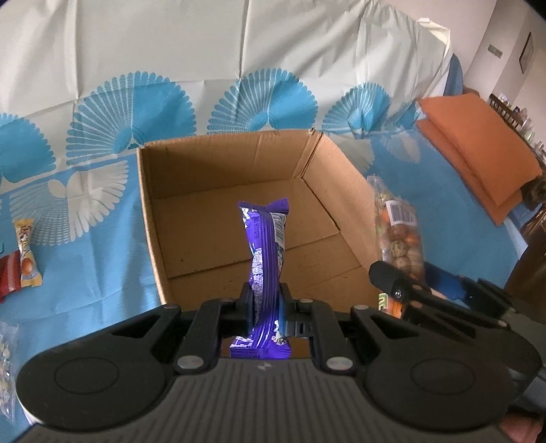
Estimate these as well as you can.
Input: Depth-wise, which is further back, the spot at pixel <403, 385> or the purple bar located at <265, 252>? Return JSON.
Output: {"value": "purple bar located at <265, 252>"}
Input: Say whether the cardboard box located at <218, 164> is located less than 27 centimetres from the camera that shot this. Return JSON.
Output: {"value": false}
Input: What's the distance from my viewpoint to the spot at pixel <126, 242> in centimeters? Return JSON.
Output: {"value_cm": 34}
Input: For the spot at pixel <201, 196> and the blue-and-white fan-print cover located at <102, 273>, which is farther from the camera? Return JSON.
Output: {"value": "spot at pixel <201, 196>"}
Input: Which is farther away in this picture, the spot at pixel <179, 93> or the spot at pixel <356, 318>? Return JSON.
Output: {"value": "spot at pixel <179, 93>"}
